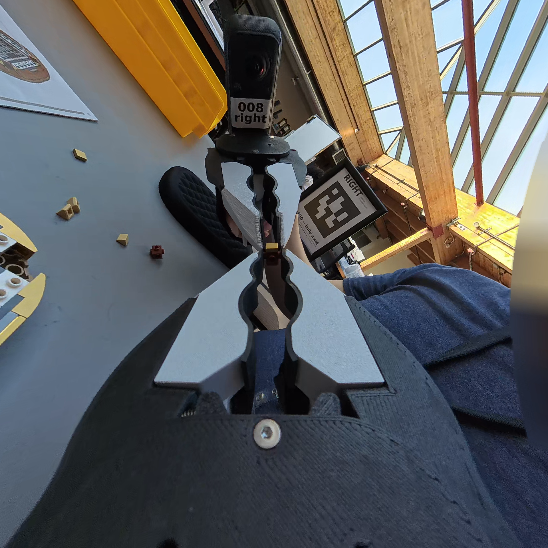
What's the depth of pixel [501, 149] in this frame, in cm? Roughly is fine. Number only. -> 458
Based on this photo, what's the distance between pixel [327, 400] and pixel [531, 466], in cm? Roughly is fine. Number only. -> 21
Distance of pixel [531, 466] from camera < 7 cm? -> no
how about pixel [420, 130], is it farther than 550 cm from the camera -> no
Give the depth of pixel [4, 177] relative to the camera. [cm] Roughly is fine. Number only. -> 14
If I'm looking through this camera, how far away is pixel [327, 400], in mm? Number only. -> 59
